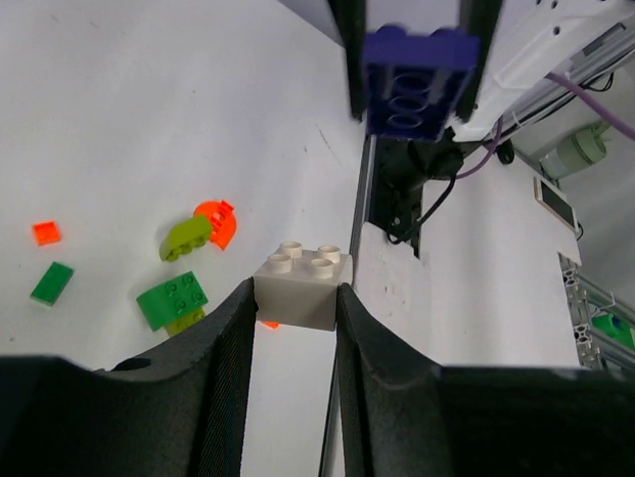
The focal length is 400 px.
**Is the point at (237, 342) less than 20 centimeters away from where the picture was taken?**
yep

**What distance is the white brick at pixel (302, 286) from the camera at?**
~13.9 centimeters

**Checking: how far is the point at (261, 400) from my camera right now?**
~37.1 centimeters

